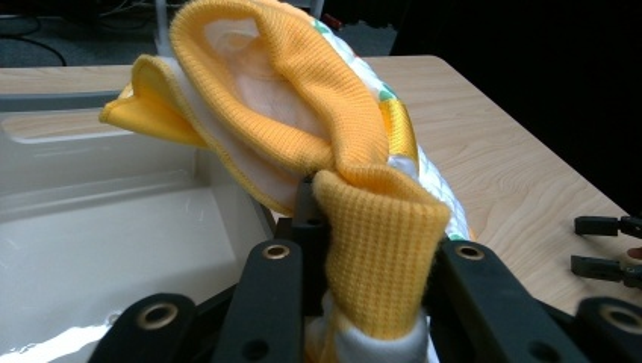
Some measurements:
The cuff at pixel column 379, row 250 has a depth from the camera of 6.8 cm.
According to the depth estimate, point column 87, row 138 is 24.4 cm from the camera.
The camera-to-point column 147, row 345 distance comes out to 5.2 cm.
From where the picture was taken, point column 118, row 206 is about 26.9 cm away.
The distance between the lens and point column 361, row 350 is 6.9 cm.
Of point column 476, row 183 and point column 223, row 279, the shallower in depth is point column 223, row 279.
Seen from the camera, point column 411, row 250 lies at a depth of 6.7 cm.
